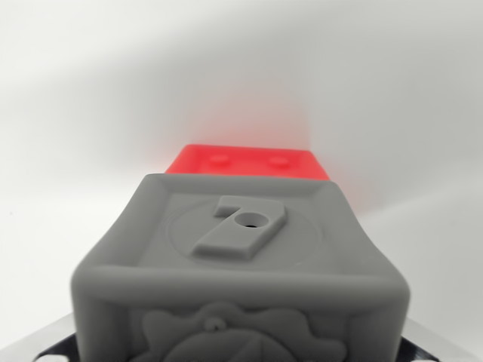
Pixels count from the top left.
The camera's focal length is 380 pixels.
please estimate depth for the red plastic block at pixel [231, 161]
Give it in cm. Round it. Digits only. 15
